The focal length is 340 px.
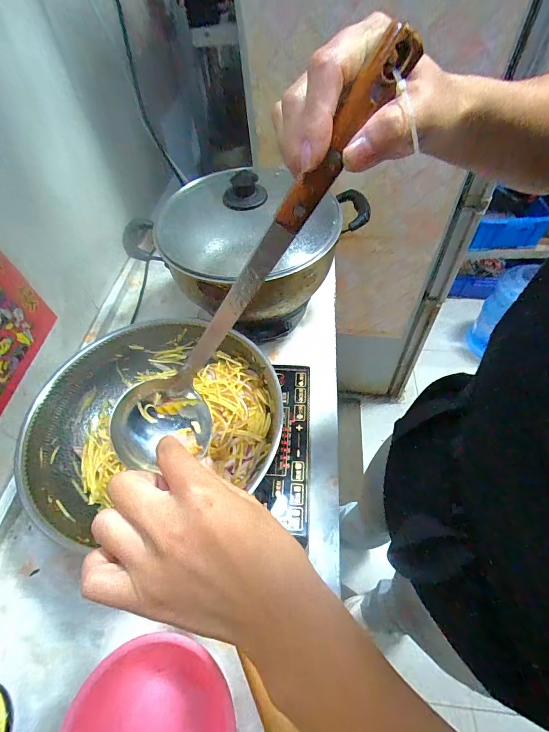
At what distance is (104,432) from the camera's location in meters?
0.491

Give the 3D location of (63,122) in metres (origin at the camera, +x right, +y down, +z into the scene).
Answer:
(-0.389, -0.450, 0.632)

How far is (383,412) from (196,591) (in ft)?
4.274

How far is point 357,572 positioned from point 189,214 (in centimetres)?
111.7

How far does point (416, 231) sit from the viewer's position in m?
0.835

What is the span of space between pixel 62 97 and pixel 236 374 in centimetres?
59.6

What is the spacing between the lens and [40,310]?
55.0 centimetres

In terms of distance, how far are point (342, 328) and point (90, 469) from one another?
0.850 m

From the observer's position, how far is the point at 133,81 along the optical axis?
25.17 inches

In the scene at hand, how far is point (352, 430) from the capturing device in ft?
4.584

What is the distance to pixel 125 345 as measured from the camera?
53.7 cm

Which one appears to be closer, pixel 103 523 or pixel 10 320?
pixel 103 523

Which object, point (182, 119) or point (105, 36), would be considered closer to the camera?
point (105, 36)

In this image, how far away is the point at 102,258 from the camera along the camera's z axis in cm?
75.4

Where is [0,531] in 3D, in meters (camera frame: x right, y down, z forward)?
(-0.394, 0.237, 0.491)

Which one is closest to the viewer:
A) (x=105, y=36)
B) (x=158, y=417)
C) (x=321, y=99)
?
(x=321, y=99)

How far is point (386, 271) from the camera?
0.936 metres

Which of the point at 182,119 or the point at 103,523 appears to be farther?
the point at 182,119

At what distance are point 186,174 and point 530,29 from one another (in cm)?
110.6

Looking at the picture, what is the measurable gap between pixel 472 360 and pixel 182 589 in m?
1.602

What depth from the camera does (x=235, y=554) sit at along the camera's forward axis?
0.162m

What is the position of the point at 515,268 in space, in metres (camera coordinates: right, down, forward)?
(0.951, -0.383, 1.348)

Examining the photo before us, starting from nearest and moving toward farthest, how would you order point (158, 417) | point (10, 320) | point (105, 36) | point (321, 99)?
point (321, 99), point (158, 417), point (10, 320), point (105, 36)
